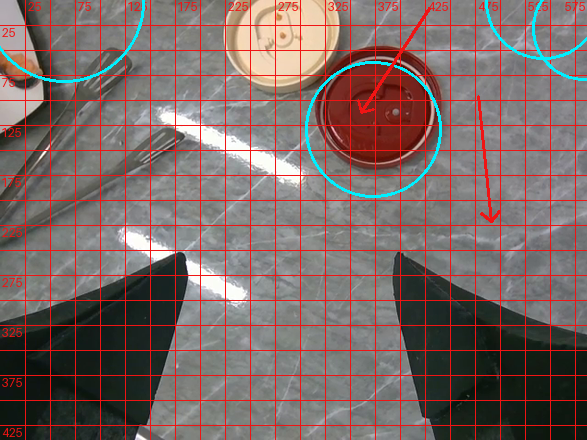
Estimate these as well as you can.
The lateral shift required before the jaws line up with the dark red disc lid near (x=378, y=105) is 80 mm right.
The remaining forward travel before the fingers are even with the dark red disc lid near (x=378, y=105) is 230 mm.
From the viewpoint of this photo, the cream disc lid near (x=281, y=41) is 369 mm away.
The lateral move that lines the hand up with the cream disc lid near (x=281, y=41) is 16 mm left.
